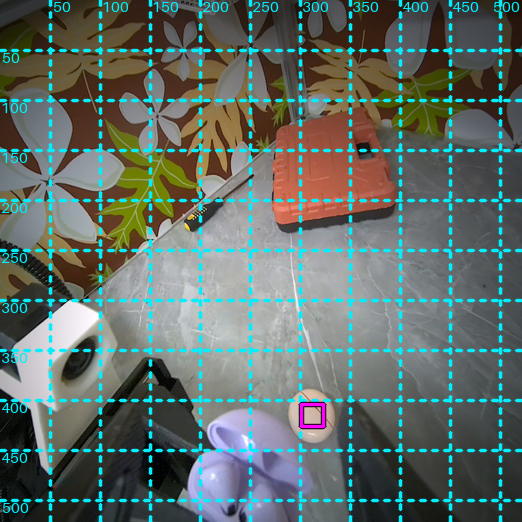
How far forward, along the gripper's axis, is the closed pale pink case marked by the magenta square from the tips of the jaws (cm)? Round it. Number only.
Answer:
16
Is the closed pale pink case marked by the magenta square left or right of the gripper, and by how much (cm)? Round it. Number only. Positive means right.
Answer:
+8
